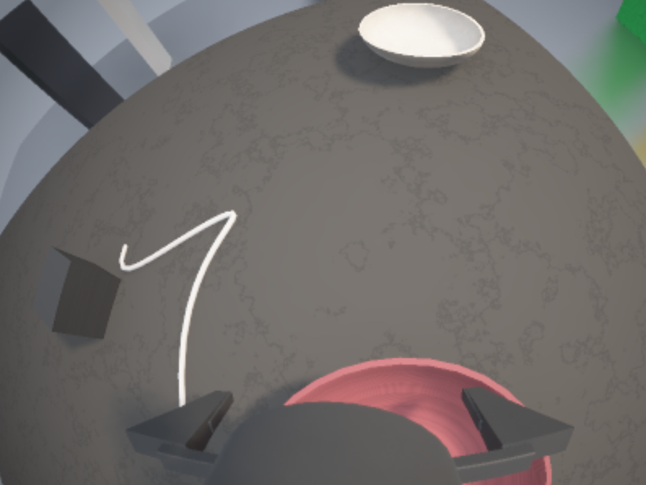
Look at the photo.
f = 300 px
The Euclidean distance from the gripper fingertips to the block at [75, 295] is 237 mm.
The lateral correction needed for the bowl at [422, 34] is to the right.
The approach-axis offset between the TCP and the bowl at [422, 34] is 178 mm.
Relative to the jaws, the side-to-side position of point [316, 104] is 32 mm left.
